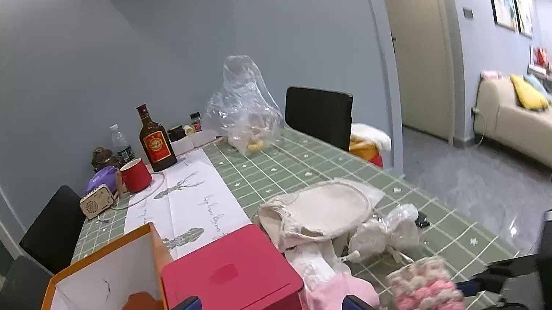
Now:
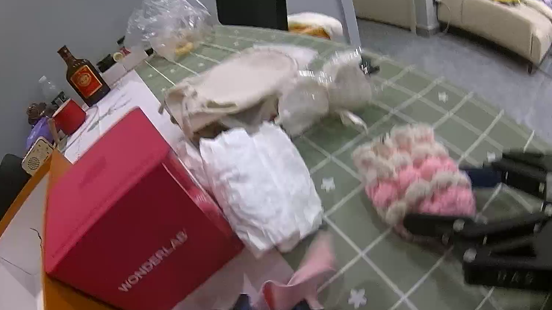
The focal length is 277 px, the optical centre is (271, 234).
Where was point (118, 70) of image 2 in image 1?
[186, 143]
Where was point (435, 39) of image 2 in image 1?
[469, 151]
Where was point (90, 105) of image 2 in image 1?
[155, 170]
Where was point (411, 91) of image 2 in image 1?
[450, 235]
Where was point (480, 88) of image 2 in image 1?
[506, 203]
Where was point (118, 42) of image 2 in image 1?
[191, 116]
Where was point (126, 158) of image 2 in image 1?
[260, 276]
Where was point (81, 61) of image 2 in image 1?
[155, 125]
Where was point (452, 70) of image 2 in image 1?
[482, 184]
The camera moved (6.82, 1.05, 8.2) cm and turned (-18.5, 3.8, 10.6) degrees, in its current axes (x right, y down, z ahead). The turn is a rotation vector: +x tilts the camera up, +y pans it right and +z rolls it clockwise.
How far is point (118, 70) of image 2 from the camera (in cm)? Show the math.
Match in image 1: (186, 143)
Lens distortion: too large to triangulate
Depth ≈ 73.1 cm
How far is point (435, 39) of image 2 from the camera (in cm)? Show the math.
Match in image 1: (469, 151)
Lens distortion: too large to triangulate
Depth ≈ 154.1 cm
